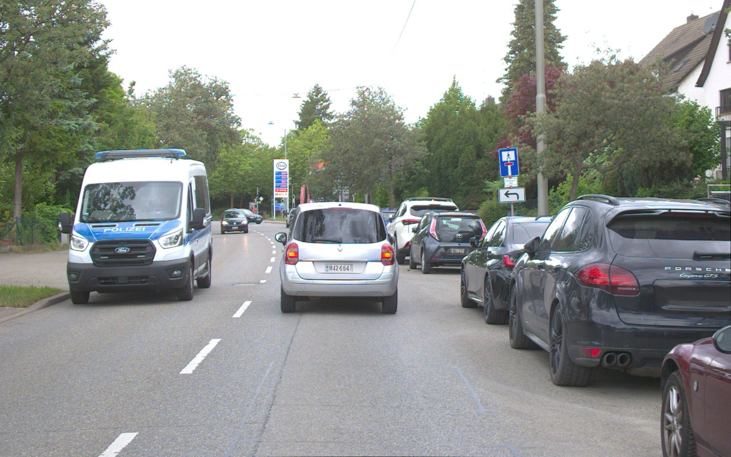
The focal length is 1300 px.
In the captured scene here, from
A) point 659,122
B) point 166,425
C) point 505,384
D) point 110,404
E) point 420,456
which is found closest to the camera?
point 420,456

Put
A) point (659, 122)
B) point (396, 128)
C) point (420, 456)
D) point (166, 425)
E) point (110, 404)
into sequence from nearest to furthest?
point (420, 456) → point (166, 425) → point (110, 404) → point (659, 122) → point (396, 128)

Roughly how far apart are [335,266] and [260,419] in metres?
8.32

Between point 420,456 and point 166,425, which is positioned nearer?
point 420,456

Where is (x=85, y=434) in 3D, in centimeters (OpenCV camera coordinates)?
(-190, 143, 891)

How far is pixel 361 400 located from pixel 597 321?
199 centimetres

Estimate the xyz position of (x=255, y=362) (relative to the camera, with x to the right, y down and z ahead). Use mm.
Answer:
(-1038, 1328, 12590)

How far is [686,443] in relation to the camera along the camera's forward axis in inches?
288

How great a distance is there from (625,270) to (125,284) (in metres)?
12.4

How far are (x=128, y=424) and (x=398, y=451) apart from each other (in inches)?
84.4

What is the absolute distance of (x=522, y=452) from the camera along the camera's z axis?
26.7 feet

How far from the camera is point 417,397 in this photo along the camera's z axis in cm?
1041

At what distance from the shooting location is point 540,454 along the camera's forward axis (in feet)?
26.5

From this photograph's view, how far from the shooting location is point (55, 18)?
21017mm

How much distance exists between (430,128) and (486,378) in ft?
182

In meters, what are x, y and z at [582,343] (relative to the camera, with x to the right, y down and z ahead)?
(1.79, 0.97, 10.66)

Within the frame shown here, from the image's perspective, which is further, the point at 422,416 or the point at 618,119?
the point at 618,119

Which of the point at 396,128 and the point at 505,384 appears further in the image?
the point at 396,128

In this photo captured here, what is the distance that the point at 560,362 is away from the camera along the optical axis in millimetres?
11310

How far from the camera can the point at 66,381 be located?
11.8 m

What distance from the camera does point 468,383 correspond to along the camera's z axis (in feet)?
37.2

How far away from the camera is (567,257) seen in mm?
12065

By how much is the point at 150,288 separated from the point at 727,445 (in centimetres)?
1562
